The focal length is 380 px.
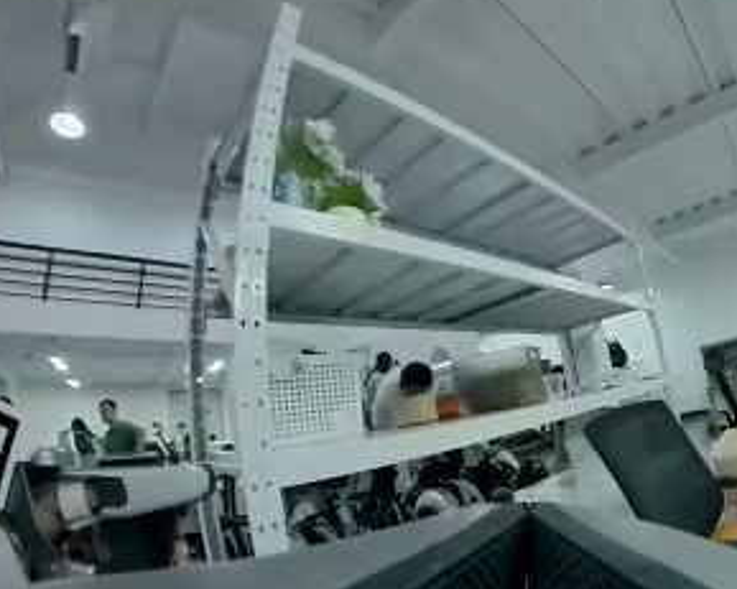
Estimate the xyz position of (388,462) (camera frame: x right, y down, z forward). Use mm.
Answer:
(23, 297, 671)

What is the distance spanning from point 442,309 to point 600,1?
5.833ft

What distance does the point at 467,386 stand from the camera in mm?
1527

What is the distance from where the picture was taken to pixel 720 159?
241.7 centimetres

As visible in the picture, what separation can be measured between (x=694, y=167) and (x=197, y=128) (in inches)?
197.81

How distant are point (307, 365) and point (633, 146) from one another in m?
2.752

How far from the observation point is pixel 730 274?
3.492m

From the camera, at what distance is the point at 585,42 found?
1.729 m

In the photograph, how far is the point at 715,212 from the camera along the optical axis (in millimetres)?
3077

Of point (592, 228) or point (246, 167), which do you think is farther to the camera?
point (592, 228)

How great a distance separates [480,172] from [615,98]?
1681mm

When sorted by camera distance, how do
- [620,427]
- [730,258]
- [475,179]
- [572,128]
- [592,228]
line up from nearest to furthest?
1. [620,427]
2. [475,179]
3. [592,228]
4. [572,128]
5. [730,258]

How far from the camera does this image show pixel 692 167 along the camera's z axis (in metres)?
2.598

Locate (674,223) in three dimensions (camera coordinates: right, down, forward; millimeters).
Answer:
(3480, -929, 3513)

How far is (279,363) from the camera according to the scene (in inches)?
38.83

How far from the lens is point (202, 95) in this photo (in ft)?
12.049

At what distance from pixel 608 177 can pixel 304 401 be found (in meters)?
3.238

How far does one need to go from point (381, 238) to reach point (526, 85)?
6.412ft

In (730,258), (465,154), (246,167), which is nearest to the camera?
(246,167)

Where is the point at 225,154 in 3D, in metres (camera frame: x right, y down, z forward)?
(-0.463, -0.428, 1.254)

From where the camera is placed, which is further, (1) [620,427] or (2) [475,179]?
(2) [475,179]

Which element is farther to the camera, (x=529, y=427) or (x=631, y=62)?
(x=631, y=62)

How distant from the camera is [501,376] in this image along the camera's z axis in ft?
4.753
